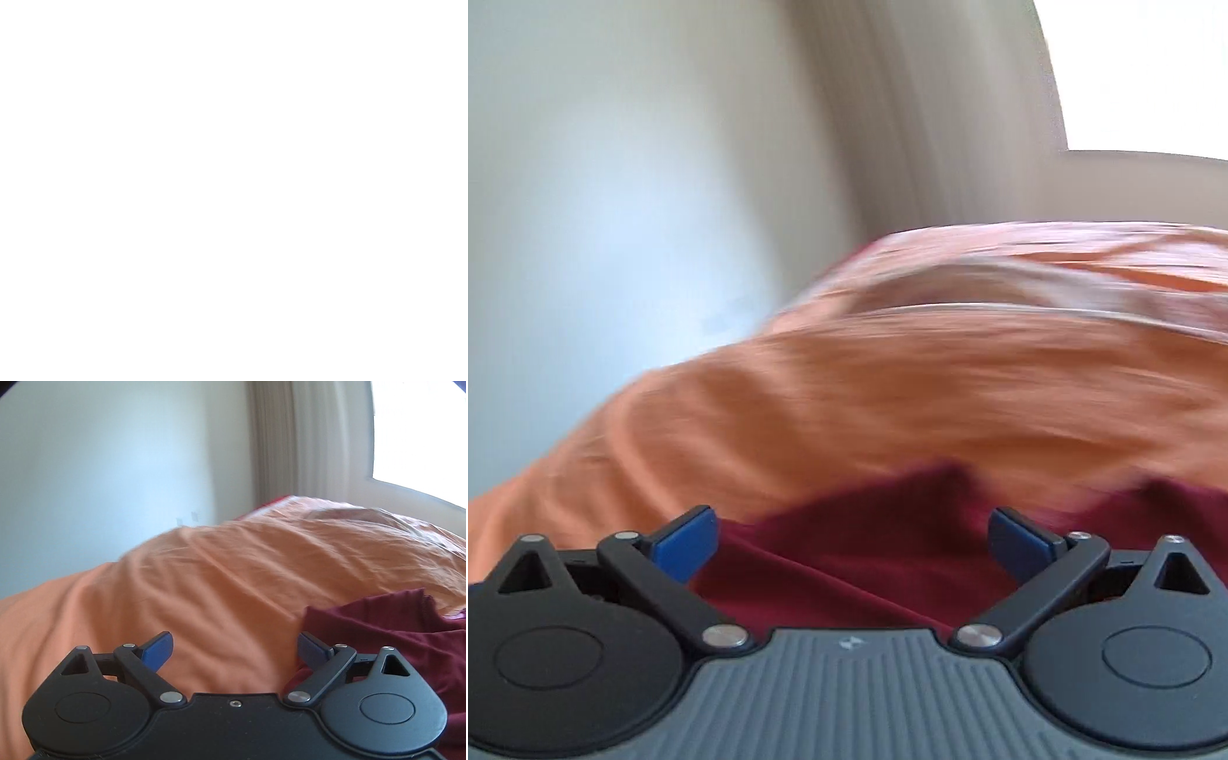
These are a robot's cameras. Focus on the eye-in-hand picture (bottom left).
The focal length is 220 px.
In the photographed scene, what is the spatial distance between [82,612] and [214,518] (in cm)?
199.9

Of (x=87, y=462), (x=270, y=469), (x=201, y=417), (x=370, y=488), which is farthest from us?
(x=270, y=469)

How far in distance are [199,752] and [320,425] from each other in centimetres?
260.1

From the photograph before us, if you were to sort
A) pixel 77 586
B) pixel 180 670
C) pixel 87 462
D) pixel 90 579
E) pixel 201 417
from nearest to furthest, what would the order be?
1. pixel 180 670
2. pixel 77 586
3. pixel 90 579
4. pixel 87 462
5. pixel 201 417

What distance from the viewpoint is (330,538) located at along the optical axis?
0.39 m

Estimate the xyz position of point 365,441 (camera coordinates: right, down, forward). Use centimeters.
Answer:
(137.4, -152.6, 167.7)

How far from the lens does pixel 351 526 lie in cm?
39.1

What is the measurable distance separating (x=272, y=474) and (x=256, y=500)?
41.8 centimetres

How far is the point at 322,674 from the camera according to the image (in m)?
0.07

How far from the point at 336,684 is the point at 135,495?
1643 millimetres

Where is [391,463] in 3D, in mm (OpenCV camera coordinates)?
(1662, -1303, 1653)

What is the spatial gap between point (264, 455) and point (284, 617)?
256.1 cm

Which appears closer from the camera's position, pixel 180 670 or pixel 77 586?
pixel 180 670

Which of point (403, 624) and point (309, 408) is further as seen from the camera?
point (309, 408)

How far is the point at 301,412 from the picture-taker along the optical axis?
1.78 m

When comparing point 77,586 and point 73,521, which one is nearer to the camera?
point 77,586

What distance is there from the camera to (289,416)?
1.86 meters

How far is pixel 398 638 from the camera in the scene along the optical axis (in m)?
0.20

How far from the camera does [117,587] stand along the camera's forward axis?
29.9cm

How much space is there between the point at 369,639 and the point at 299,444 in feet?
8.23

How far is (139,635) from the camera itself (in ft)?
0.77

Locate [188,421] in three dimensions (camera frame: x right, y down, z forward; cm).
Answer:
(-42.2, -139.4, 146.3)

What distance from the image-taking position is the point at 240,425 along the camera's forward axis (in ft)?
6.54
